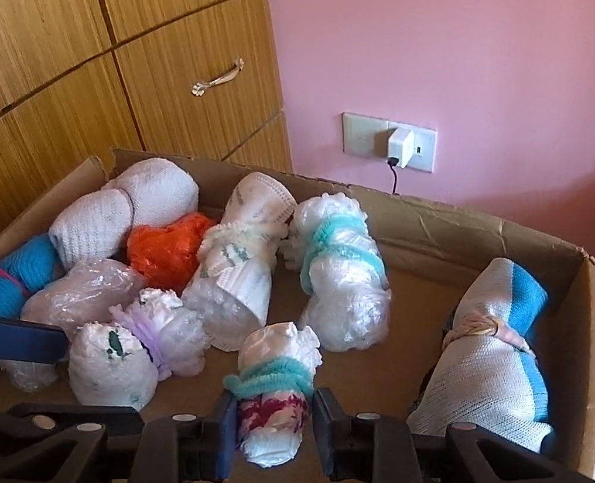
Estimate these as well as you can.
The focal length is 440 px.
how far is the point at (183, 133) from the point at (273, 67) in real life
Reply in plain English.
The point at (273, 67) and the point at (183, 133) are 24.5 cm apart.
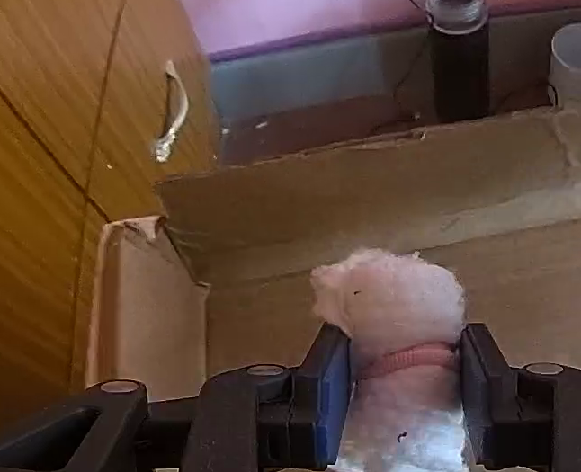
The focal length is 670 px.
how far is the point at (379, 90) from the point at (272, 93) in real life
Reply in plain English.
The point at (272, 93) and the point at (379, 90) are 13.6 cm apart.
